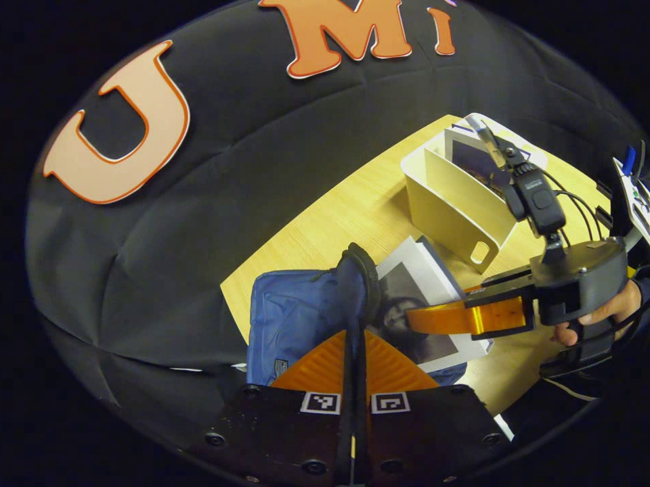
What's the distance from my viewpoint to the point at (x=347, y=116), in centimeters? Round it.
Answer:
Looks like 44 cm.
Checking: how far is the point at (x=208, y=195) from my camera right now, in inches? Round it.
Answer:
About 16 in from the camera.
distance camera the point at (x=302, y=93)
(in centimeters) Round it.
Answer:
Estimated at 33 cm.
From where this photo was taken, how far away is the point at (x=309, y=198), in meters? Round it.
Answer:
0.62 m from the camera.
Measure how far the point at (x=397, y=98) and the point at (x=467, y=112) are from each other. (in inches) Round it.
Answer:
I get 18 in.
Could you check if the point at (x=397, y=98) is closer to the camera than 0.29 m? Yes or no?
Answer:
No
